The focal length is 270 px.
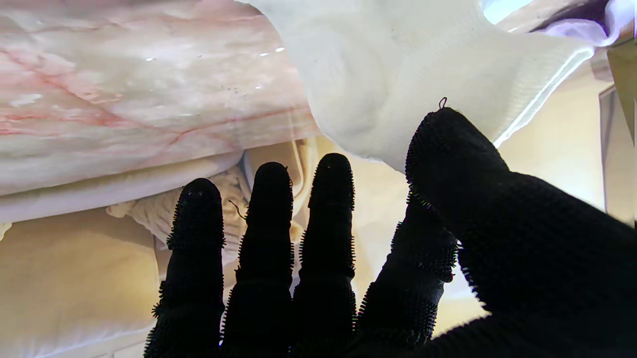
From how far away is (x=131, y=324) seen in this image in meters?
0.378

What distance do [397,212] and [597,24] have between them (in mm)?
410

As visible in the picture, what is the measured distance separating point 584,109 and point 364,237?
0.568 metres

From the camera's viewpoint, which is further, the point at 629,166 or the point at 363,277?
the point at 629,166

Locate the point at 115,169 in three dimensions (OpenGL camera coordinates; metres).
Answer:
(-0.290, 0.018, -0.394)

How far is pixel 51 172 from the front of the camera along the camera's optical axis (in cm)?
32.7

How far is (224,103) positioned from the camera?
0.740 ft

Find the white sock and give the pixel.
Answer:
(423,64)

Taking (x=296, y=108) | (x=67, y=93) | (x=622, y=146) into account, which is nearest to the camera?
(x=67, y=93)

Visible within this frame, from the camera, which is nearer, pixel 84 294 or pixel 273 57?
pixel 273 57

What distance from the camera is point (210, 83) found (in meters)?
0.182

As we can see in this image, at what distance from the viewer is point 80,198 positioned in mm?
418

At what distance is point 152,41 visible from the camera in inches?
5.01

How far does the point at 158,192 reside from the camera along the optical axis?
0.464 m

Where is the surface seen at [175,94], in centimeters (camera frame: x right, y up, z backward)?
(-9.5, 6.0, -18.6)

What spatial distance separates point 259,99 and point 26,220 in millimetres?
459

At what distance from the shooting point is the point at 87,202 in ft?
1.393

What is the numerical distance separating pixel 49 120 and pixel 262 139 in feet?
0.806
